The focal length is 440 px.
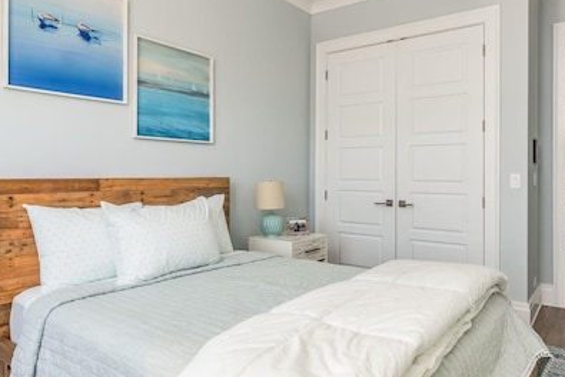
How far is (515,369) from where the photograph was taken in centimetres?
167

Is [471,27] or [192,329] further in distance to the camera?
[471,27]

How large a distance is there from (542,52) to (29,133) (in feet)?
13.0

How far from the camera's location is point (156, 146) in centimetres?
298

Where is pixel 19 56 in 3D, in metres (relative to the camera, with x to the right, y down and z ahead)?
(-1.33, -0.67, 2.26)

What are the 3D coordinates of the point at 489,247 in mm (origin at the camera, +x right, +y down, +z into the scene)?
(1612, 456, 3409)

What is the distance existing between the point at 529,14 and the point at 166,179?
294 cm

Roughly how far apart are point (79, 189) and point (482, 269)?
211 cm

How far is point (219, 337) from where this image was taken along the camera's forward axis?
4.06ft

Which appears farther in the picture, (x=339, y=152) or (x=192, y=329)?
(x=339, y=152)

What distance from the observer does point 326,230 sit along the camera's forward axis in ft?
14.3

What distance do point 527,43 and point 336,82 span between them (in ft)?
5.45

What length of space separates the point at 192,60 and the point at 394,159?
6.29 feet

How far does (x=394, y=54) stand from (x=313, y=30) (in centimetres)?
93

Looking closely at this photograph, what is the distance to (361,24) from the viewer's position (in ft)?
13.4

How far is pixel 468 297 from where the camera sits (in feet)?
5.37

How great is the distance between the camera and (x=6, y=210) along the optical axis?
2.16m

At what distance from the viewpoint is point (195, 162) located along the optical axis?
3261 millimetres

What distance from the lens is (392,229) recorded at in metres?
3.94

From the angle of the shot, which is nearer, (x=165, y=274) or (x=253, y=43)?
(x=165, y=274)

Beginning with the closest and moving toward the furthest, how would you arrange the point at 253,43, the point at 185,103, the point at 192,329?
1. the point at 192,329
2. the point at 185,103
3. the point at 253,43

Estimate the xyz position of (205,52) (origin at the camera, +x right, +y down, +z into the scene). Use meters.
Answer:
(-0.57, -1.02, 3.29)

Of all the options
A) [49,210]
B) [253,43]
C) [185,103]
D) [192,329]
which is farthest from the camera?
[253,43]
